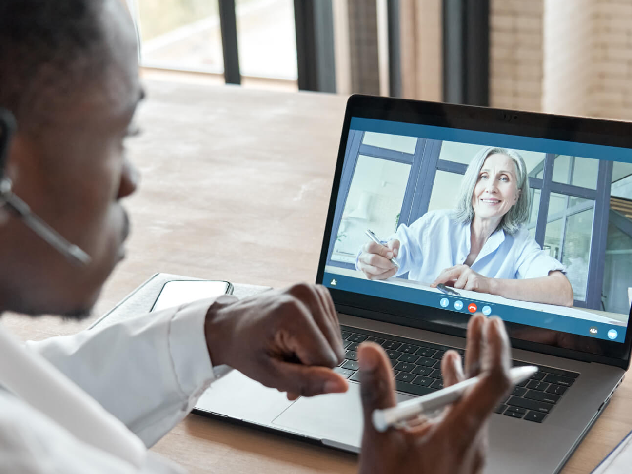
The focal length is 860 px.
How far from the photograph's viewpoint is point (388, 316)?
40.1 inches

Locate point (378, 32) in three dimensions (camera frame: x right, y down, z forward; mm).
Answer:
(253, -823, 3481)

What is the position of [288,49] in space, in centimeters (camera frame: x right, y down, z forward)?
(-15, -99, 456)

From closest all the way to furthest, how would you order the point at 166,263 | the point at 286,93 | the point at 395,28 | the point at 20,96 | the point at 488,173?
the point at 20,96 → the point at 488,173 → the point at 166,263 → the point at 286,93 → the point at 395,28

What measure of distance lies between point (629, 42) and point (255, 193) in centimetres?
310

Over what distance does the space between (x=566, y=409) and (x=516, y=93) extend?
3062mm

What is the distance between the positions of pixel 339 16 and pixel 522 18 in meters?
0.83

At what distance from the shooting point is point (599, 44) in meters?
4.15

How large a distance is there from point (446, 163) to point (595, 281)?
22cm

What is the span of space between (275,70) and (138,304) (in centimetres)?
363

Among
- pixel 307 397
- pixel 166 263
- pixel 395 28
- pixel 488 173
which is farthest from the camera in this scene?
pixel 395 28

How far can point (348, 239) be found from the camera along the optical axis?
105cm

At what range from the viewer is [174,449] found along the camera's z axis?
2.84ft

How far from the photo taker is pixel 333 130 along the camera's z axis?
6.00 ft

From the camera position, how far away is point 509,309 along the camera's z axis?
0.95 meters

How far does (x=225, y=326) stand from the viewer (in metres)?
0.85

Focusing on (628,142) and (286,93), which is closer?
(628,142)

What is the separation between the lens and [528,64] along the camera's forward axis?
3.65 metres

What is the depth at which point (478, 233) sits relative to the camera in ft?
3.16

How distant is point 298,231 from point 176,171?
16.3 inches

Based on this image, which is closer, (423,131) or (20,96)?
(20,96)

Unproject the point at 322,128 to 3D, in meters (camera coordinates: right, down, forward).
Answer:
(0.01, -0.23, 1.85)

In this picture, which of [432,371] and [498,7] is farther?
[498,7]
